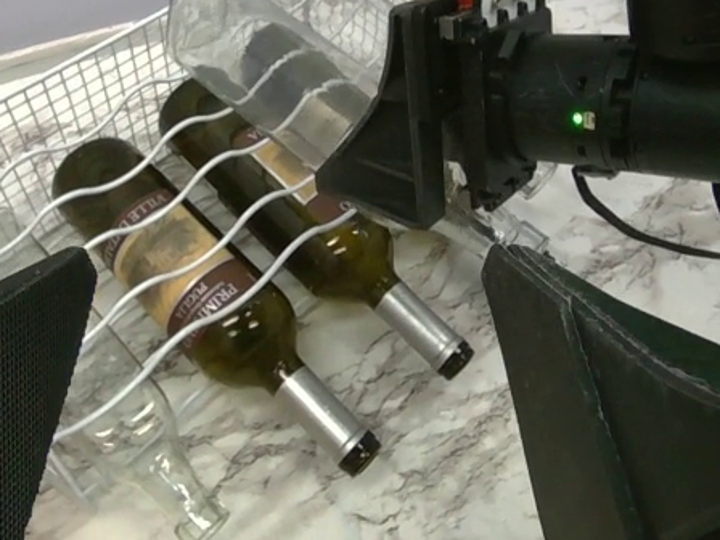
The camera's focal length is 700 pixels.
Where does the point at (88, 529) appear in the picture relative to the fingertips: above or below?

below

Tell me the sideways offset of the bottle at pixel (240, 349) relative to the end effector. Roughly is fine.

left by 4 cm

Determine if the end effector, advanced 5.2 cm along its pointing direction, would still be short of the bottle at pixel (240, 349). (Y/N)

Y

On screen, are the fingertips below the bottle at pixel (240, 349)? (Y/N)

N

